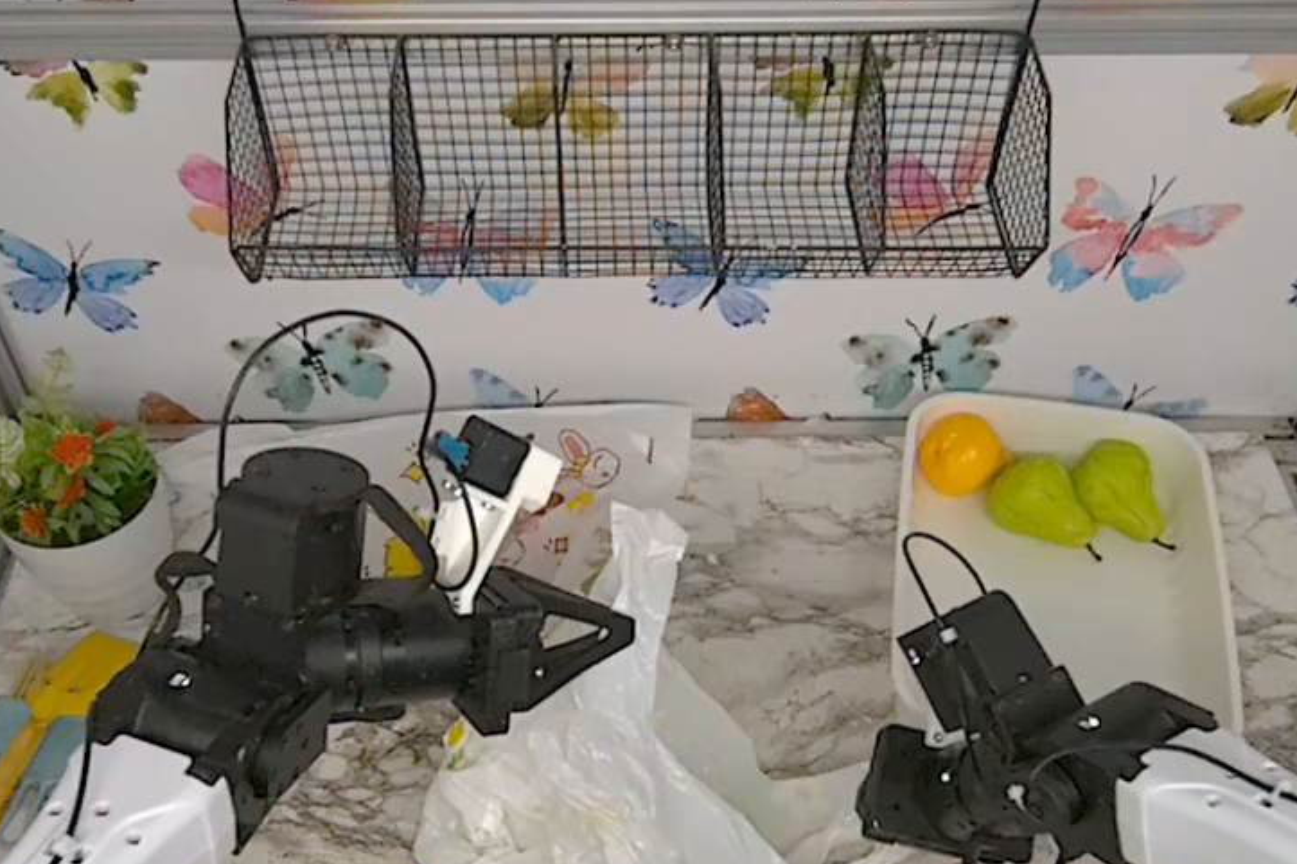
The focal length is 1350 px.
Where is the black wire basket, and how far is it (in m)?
(800, 126), 0.999 m
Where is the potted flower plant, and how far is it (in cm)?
(65, 491), 98.5 cm
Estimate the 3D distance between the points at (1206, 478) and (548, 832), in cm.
62.8
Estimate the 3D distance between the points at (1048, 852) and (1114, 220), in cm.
51.6
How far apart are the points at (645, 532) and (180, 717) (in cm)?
29.5
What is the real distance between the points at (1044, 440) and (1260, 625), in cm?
22.8
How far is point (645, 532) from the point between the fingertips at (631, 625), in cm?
6.4
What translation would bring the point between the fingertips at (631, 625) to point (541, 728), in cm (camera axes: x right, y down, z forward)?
-5.0, 5.9, 2.7
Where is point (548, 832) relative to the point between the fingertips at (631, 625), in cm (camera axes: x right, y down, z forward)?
-5.1, 13.9, 13.8
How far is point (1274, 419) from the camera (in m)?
1.28
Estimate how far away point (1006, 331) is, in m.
1.21
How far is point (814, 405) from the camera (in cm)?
125.7
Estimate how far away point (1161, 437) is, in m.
1.15
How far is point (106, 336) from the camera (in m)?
1.19
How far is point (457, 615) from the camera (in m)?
0.67
